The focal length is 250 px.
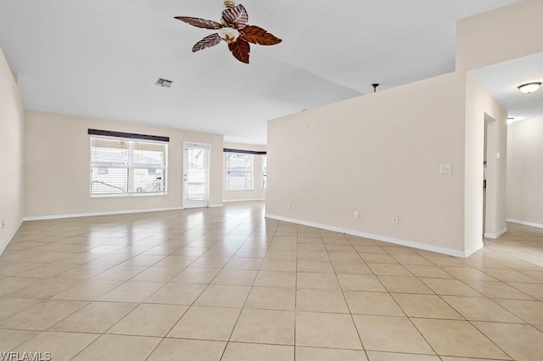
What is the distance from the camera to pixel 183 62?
11.8 feet

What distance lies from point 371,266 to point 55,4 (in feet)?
13.9

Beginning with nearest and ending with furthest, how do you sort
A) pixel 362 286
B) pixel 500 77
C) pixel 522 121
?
1. pixel 362 286
2. pixel 500 77
3. pixel 522 121

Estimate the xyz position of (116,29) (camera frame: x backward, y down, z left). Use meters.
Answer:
(-2.85, -1.75, 1.79)

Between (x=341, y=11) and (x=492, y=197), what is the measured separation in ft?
12.9

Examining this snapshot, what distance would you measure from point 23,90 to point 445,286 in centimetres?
699

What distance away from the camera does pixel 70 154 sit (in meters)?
6.06

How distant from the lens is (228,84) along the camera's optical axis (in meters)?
4.35

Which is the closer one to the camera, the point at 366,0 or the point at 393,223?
the point at 366,0

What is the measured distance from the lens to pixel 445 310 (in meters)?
1.84

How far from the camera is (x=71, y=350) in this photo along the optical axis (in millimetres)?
1410

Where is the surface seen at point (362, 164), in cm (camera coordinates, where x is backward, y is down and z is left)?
(-412, -27, -155)

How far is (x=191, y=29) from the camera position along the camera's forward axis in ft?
9.41

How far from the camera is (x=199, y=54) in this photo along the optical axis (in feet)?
11.1

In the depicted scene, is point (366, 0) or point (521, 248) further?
point (521, 248)

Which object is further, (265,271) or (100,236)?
(100,236)

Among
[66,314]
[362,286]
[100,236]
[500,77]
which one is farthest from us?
[100,236]

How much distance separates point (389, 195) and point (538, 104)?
123 inches

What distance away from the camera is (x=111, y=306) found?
188 centimetres

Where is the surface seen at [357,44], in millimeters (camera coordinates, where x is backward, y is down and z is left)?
(-3197, -1804, -1137)

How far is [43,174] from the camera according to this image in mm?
5731

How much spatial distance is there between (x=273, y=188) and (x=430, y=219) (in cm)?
343

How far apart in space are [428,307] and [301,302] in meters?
0.97
